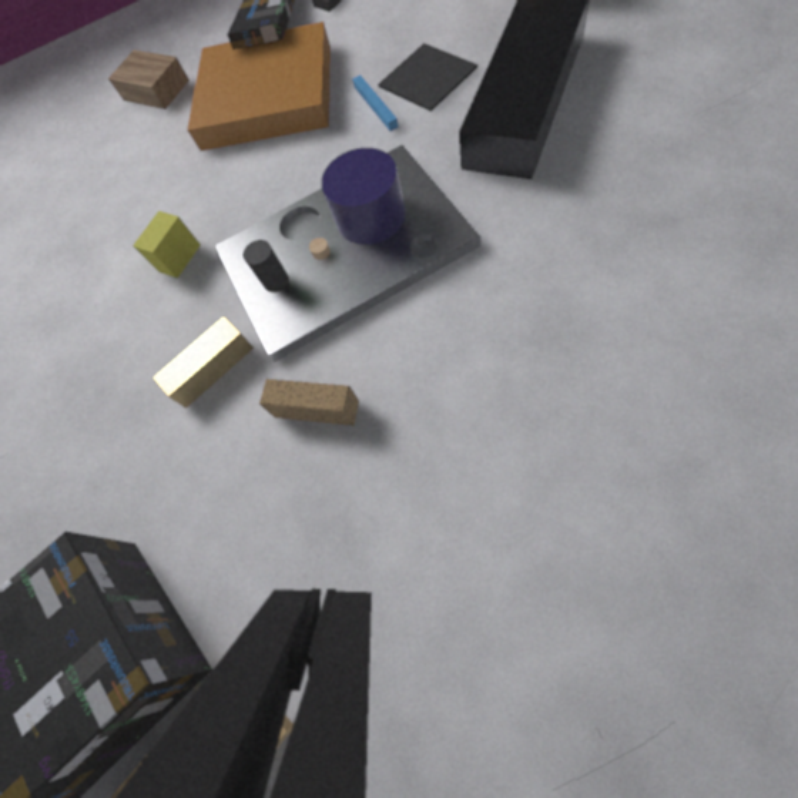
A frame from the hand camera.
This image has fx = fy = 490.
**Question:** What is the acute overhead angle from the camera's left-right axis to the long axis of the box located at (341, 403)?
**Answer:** 9°

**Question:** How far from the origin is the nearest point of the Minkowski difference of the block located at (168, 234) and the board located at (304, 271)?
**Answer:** 22 mm

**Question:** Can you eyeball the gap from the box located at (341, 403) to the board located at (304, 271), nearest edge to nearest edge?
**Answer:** 24 mm

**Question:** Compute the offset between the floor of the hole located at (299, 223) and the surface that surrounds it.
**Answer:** 7 mm

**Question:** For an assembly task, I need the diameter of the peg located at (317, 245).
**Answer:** 13 mm

